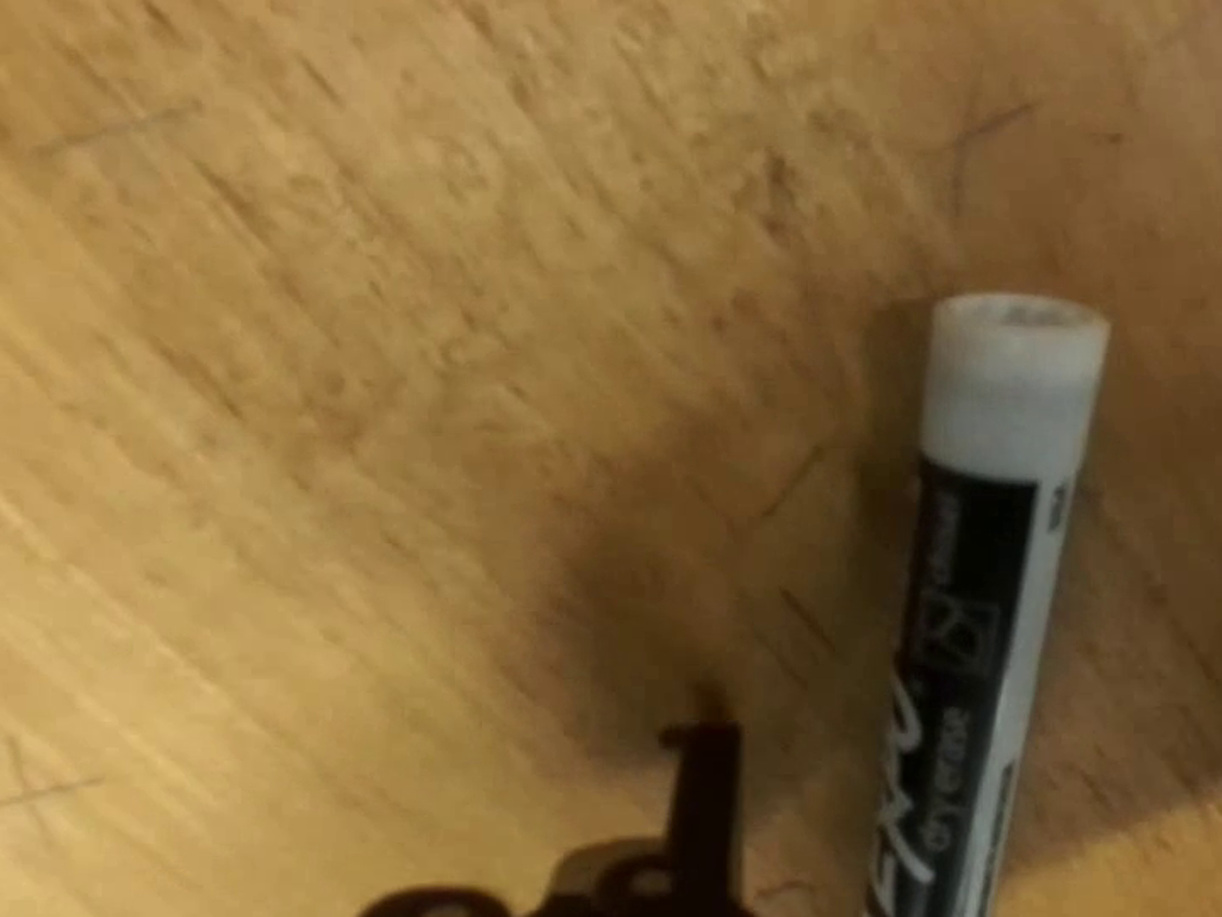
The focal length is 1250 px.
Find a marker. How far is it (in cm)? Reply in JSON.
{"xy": [1019, 345], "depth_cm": 12.5}
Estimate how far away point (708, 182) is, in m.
0.132
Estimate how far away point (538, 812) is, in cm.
16.8
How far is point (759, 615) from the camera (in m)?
0.156
